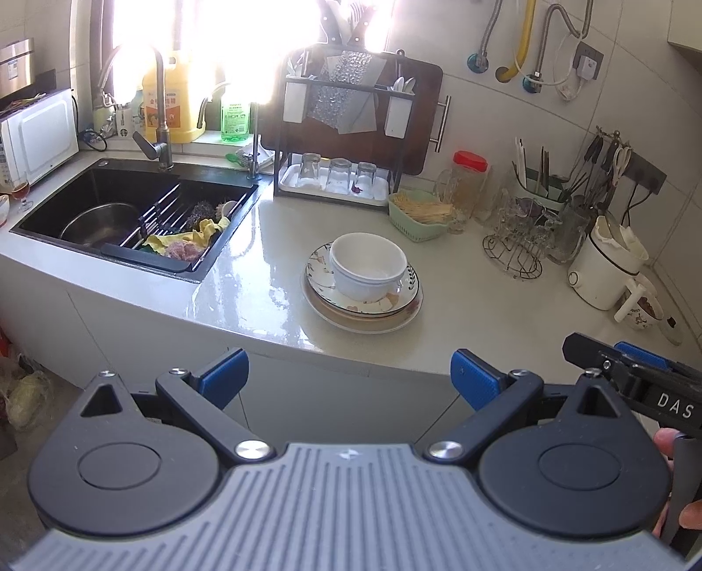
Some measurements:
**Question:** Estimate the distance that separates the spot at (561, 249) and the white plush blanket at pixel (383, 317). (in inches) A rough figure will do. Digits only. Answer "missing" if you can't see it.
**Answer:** missing

**Question:** Is a green basket in the frame? Answer yes or no.
**Answer:** Yes

**Question:** farther from camera: the spot at (460, 43) or the spot at (393, 253)?
**Answer:** spot at (460, 43)

**Question:** What's the depth of the spot at (230, 253) in this frame in inches? A rough figure will do. Digits only.
**Answer:** 23

